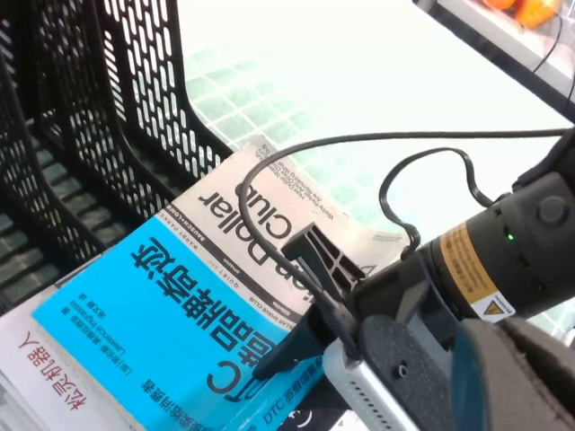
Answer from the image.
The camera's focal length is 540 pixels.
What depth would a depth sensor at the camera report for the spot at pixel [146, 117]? 58.2 cm
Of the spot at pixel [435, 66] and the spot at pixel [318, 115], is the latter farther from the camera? No
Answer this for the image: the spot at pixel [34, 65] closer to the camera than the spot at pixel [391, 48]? Yes
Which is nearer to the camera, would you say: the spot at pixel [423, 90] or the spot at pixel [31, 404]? The spot at pixel [31, 404]
